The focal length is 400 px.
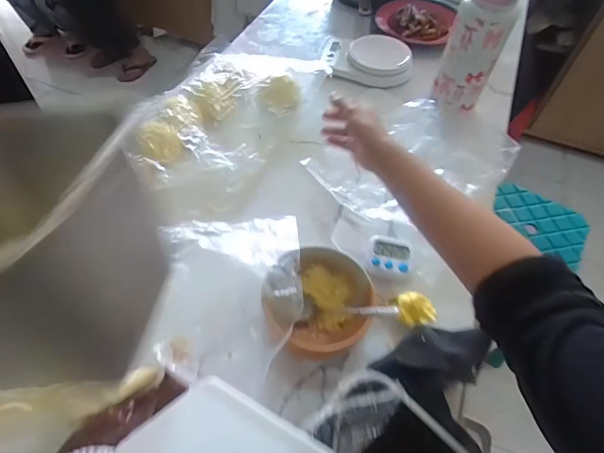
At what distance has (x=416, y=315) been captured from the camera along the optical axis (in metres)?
0.51

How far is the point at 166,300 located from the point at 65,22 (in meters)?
2.09

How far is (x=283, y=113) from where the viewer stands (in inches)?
27.30

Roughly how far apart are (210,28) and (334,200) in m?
1.71

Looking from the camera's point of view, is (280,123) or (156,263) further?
(280,123)

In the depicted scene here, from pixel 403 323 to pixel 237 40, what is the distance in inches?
27.11

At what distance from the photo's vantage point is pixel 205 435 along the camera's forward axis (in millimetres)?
340

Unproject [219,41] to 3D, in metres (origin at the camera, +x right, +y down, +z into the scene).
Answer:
(-0.175, -0.392, 0.845)

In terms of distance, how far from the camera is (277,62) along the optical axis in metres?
0.74

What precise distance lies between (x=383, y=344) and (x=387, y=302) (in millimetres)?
55

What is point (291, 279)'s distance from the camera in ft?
1.52

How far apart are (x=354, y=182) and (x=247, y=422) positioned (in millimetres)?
415

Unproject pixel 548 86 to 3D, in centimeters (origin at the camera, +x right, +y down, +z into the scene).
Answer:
(101.3, -57.6, 164.2)

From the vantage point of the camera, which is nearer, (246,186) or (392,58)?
(246,186)

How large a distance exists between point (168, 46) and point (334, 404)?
7.099 ft

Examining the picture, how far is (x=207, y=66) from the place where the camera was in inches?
28.94

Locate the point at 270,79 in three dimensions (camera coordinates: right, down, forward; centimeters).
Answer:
(-5.5, -26.3, 71.2)

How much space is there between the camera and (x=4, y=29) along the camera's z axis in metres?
2.21

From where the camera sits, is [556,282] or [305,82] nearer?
[556,282]

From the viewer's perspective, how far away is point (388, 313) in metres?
0.44

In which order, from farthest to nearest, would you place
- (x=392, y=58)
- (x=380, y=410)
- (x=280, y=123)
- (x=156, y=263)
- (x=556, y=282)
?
(x=392, y=58) > (x=280, y=123) > (x=380, y=410) > (x=556, y=282) > (x=156, y=263)

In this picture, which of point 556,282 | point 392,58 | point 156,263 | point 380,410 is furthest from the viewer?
point 392,58

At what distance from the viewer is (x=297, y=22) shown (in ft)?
3.04
